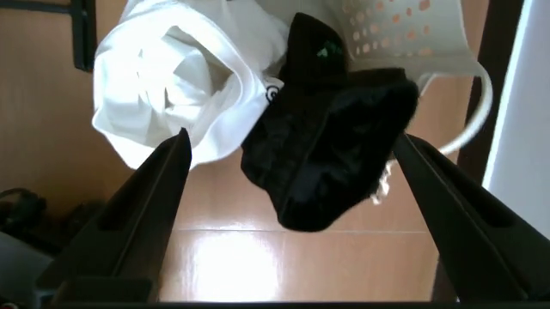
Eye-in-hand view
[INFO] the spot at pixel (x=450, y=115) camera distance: 756 millimetres
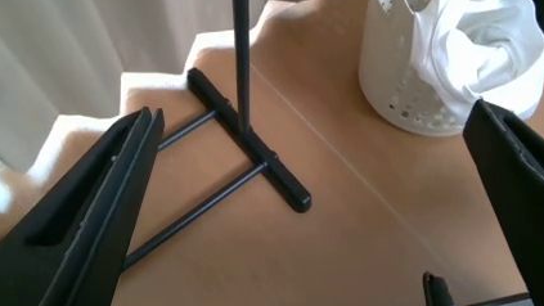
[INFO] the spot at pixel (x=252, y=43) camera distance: 1049 millimetres
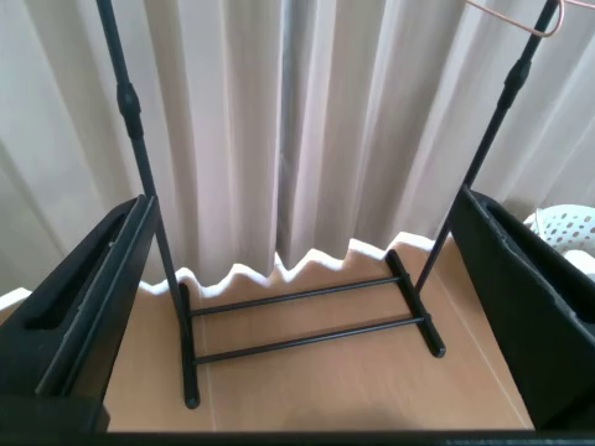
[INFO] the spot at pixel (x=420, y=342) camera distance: 1305 millimetres
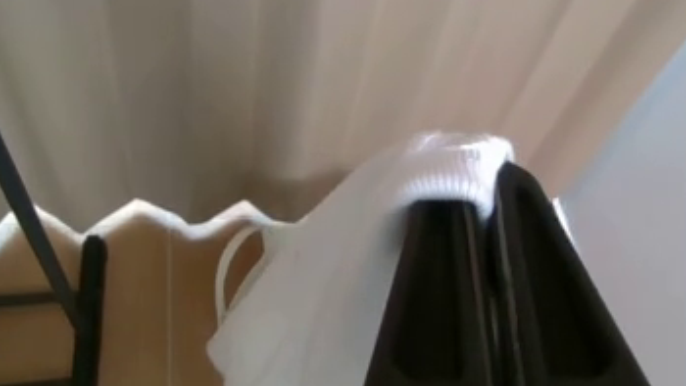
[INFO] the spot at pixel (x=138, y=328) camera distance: 1240 millimetres
